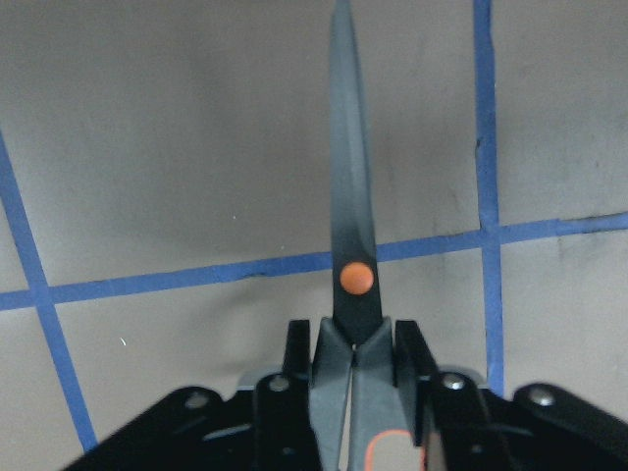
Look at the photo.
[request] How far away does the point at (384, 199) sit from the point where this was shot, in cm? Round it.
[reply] 24 centimeters.
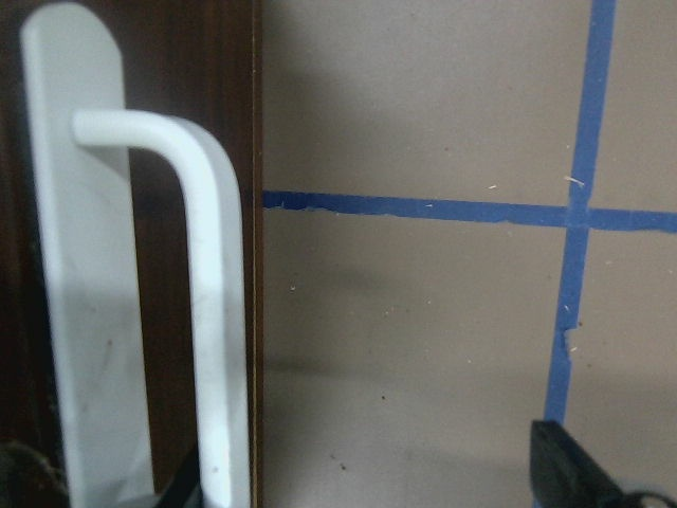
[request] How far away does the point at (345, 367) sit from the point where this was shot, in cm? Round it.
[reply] 27 centimeters.
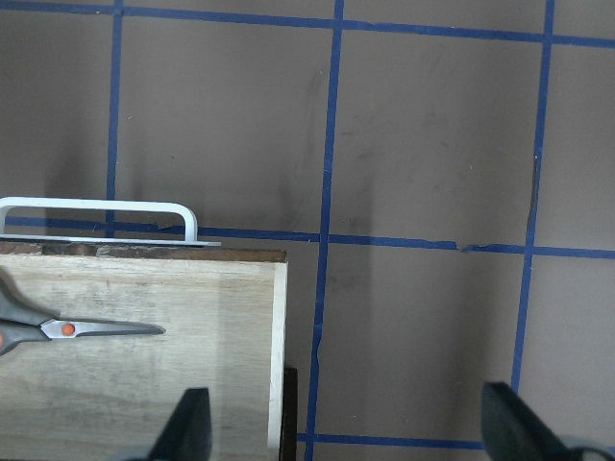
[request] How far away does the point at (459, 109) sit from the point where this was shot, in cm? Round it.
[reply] 51 centimeters.
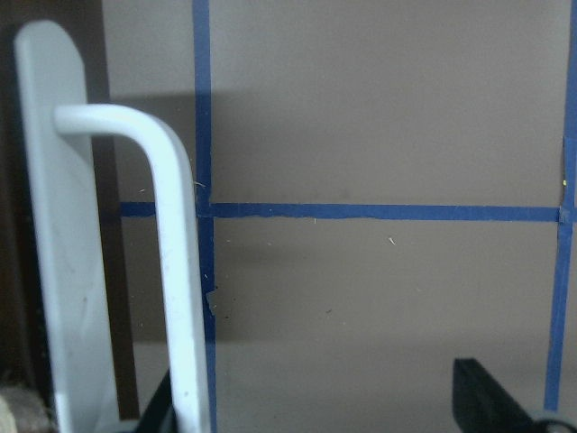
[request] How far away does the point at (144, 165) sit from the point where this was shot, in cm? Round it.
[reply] 27 centimeters.
